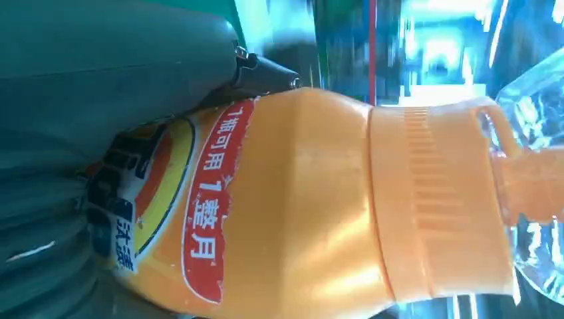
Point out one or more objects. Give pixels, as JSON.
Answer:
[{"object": "bottle", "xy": [299, 212]}]

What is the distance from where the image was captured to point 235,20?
58.7 cm
